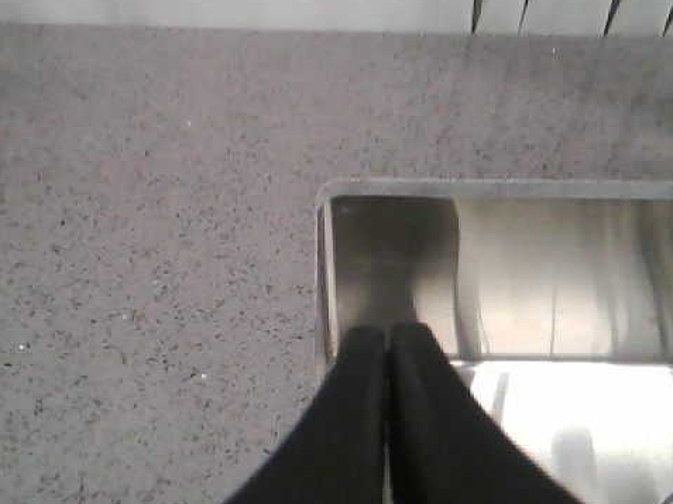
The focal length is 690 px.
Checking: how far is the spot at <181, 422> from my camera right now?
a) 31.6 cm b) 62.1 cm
a)

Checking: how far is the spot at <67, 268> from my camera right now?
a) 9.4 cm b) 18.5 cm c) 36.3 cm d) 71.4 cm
c)

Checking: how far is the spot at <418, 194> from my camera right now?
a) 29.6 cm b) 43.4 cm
b)

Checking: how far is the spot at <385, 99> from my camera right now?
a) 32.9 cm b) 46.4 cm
b)

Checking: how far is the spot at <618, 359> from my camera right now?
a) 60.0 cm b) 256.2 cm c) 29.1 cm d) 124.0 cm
a)

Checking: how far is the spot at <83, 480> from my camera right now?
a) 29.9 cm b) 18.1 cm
a)

